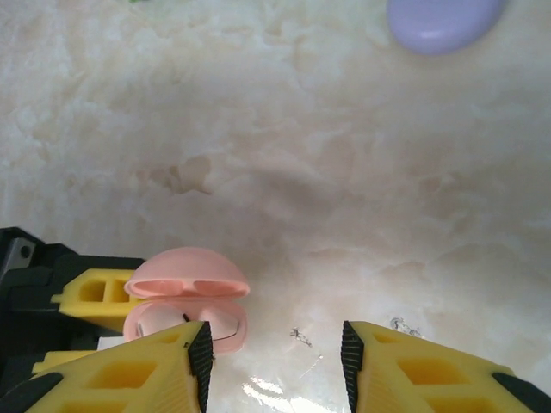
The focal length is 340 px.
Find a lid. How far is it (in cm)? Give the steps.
Position in the image: (186, 271)
Edge pixels: (134, 272), (241, 272)
Apparent span = 241 − 134 = 107 px
Actual span ≈ 4.0 cm
Distance from the camera = focal length × actual span ÷ apparent span = 340 × 4.0 ÷ 107 = 12.7 cm
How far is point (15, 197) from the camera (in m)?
0.36
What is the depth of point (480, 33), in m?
0.15
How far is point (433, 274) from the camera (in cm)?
15.3
